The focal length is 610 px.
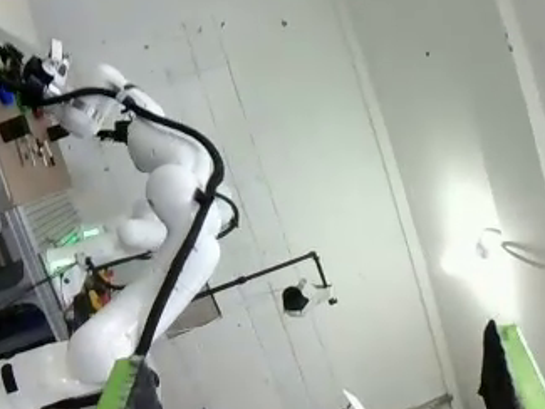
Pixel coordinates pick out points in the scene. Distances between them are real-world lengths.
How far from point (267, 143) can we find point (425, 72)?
47.88 inches

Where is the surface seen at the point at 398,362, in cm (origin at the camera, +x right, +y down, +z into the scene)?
(92.6, 117.4, 431.2)

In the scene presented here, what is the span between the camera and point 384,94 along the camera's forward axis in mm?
3729

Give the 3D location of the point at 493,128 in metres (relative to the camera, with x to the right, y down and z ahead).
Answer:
(0.990, -0.341, 2.574)

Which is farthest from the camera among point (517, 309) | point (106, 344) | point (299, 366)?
point (299, 366)

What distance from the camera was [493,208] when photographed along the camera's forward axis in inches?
111.44

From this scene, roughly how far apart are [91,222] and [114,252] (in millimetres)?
1620

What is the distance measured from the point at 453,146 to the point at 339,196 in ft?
3.659

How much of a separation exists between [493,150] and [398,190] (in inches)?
56.73

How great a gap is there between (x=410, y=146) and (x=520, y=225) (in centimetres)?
115.5

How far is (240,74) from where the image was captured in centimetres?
379.1

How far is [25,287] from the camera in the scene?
2.118 metres

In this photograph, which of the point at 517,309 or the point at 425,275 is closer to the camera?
the point at 517,309

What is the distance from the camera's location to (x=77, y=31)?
3.587m

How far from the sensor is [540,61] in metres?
2.061

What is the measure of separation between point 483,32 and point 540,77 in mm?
375

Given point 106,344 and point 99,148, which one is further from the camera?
point 99,148

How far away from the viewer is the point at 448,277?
12.373 feet

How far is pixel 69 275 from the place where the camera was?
2199 millimetres

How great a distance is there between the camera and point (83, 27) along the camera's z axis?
11.767 feet

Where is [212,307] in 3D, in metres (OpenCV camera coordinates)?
(-0.333, 0.568, 3.293)

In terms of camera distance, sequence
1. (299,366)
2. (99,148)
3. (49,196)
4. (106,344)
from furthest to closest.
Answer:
(299,366) > (99,148) > (49,196) > (106,344)

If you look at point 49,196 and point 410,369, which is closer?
point 49,196
